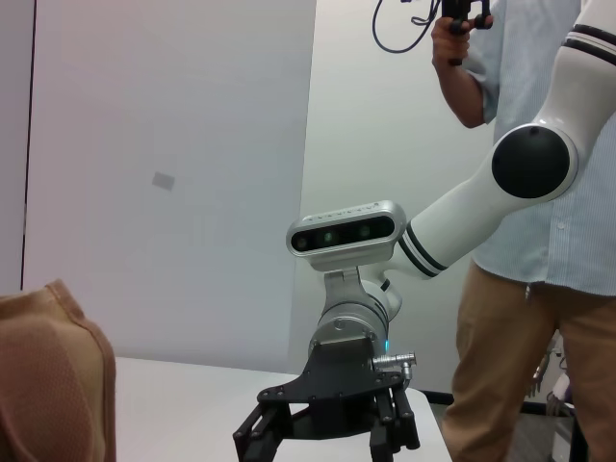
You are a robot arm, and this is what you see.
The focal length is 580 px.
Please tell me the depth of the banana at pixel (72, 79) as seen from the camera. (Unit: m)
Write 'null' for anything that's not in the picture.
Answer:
null
